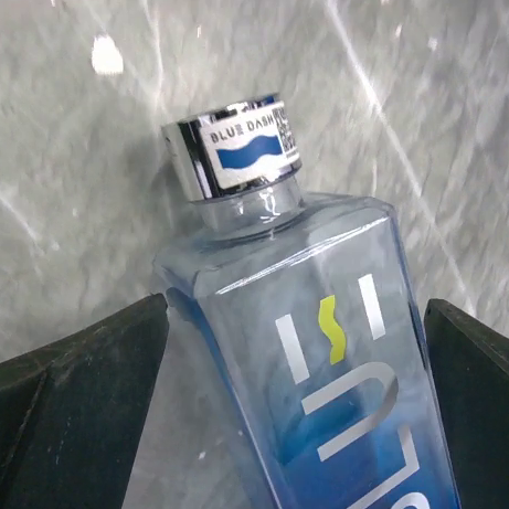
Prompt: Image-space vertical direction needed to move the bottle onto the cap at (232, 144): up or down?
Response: Up

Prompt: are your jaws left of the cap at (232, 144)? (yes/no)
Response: No

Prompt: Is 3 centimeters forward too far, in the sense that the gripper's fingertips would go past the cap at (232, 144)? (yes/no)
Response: Yes

